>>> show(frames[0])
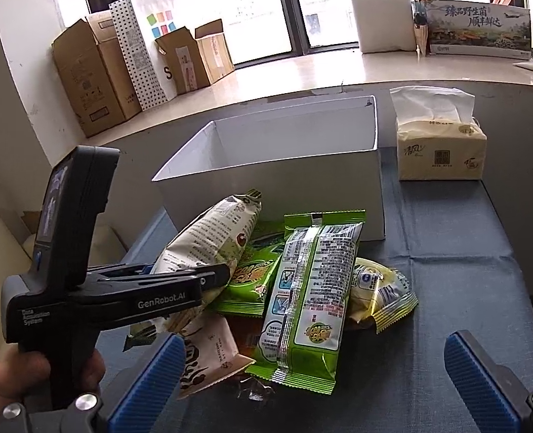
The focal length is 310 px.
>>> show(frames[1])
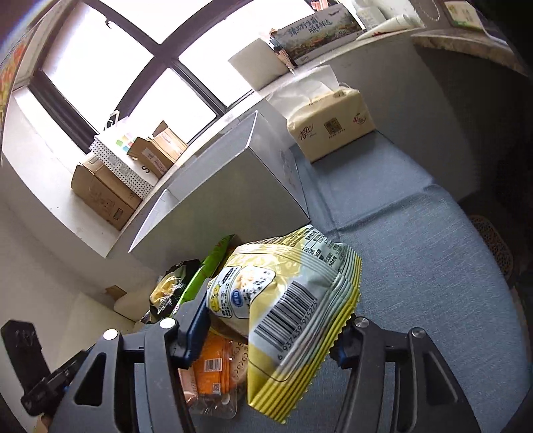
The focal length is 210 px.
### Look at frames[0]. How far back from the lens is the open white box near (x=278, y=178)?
342mm.

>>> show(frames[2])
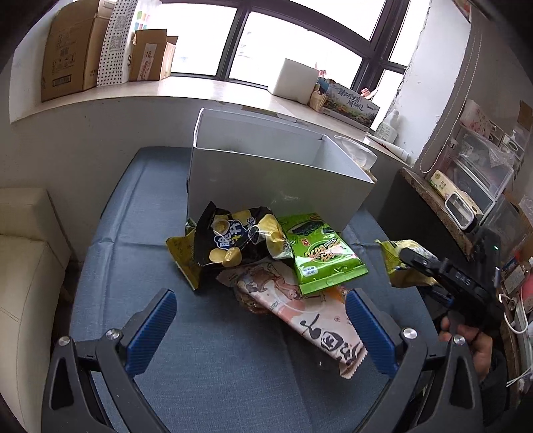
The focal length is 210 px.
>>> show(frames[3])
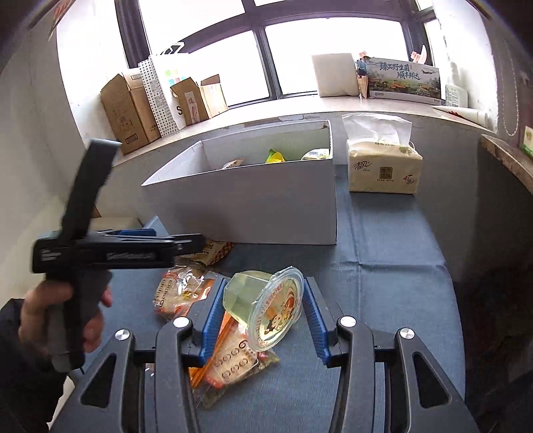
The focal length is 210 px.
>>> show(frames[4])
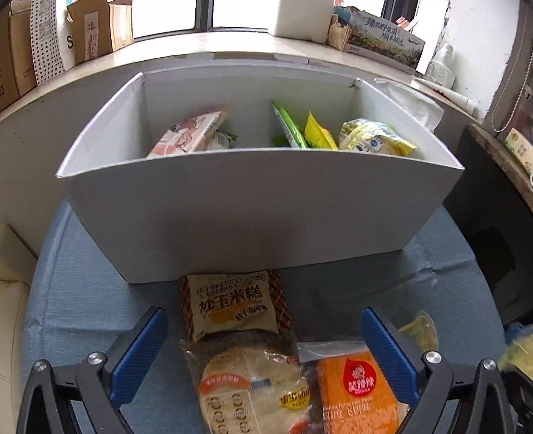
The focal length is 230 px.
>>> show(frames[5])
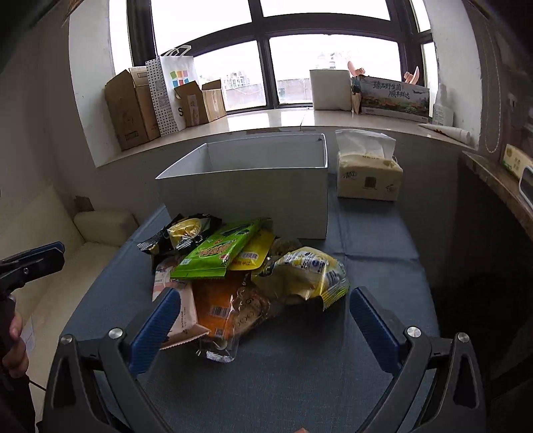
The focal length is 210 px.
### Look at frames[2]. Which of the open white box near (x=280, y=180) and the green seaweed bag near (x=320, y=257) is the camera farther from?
The open white box.

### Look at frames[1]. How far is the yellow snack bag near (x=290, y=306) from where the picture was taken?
71mm.

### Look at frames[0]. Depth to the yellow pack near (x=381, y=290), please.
218mm.

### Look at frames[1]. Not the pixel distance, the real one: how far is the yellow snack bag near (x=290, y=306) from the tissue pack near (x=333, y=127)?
299mm.

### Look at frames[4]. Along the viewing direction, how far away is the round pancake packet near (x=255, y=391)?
115mm.

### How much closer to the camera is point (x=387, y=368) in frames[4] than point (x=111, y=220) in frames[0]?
839mm.

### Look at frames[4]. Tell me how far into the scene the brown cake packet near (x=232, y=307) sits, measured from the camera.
153mm.

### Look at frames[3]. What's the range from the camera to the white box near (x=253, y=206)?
253mm.

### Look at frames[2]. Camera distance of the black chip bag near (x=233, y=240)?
223mm.

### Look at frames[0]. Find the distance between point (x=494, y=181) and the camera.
501mm.

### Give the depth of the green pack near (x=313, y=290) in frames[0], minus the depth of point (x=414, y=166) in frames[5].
-179mm.

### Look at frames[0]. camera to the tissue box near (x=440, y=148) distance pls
386mm.

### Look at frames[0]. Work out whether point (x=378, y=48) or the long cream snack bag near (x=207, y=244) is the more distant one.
Point (x=378, y=48).

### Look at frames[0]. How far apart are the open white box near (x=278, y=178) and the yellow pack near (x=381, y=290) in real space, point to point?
174mm.

